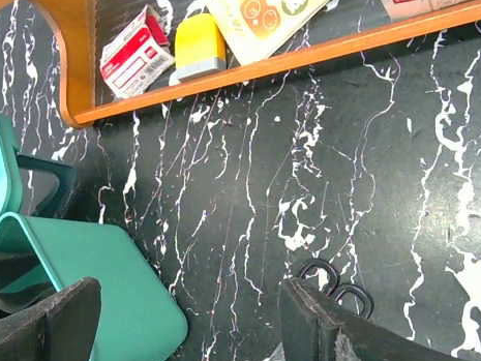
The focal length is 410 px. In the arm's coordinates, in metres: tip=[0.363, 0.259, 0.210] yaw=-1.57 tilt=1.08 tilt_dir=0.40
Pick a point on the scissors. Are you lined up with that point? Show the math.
Scissors: at (341, 291)
Where the gripper would land if lowered vertically: (338, 275)
Offset right in the image ≈ 0.002 m
Offset up in the image ≈ -0.011 m
Image right, in the arm's axes = (cos(yaw), sin(yaw)) = (cos(-1.57), sin(-1.57)) = (0.001, -1.000)
Image up, in the arm's axes = (-sin(yaw), cos(yaw)) = (1.000, 0.001)
Move = offset right * image right + offset up * image up = 0.002 * (0.001, -1.000) + (-0.011) * (1.000, 0.001) = (-0.011, -0.002) m
Target = tip + move = (0.363, 0.259) + (-0.011, -0.002) = (0.352, 0.257) m
Distance to move = sqrt((-0.011)^2 + (-0.002)^2) = 0.011 m
Lined up (within 0.02 m)? 0.011 < 0.02, so yes
